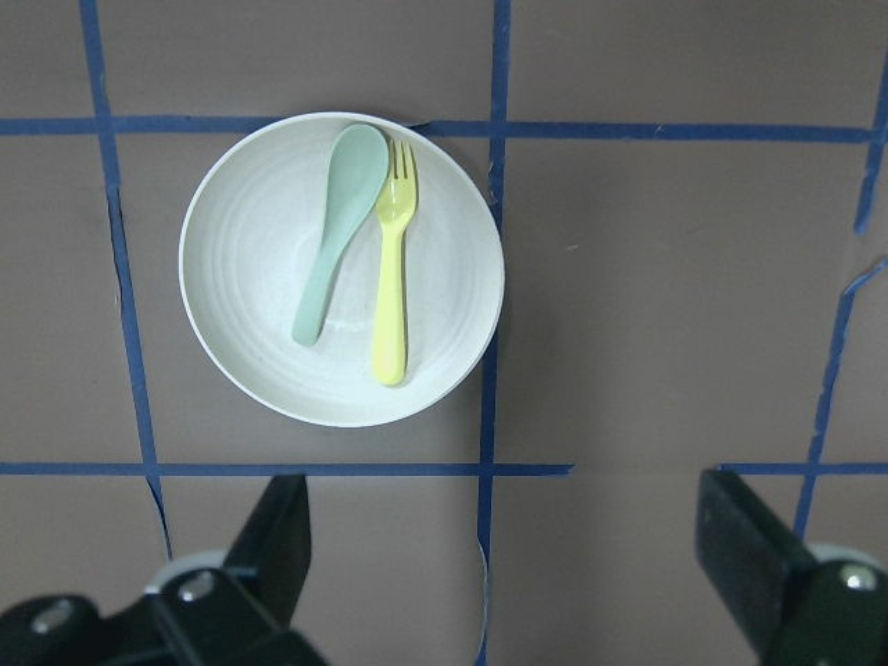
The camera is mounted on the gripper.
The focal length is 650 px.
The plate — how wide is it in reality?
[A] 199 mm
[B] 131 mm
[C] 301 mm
A
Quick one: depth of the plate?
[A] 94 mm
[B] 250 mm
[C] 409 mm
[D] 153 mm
C
